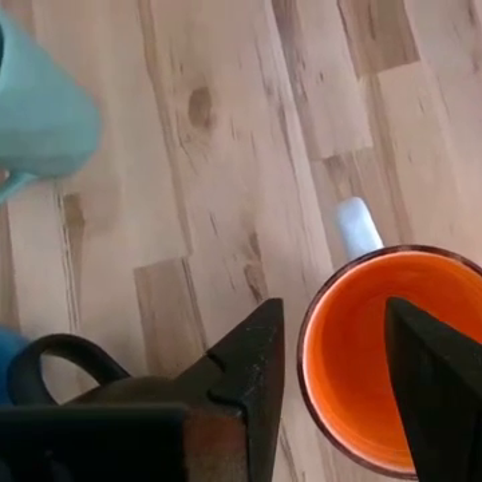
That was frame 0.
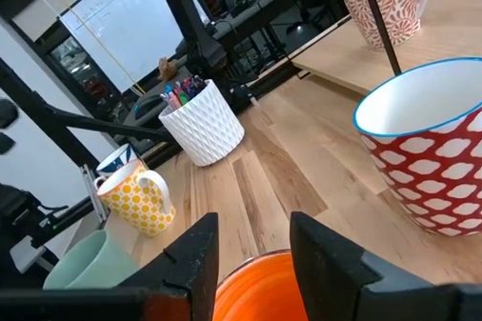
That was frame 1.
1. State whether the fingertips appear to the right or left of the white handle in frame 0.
left
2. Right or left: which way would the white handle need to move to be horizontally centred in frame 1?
right
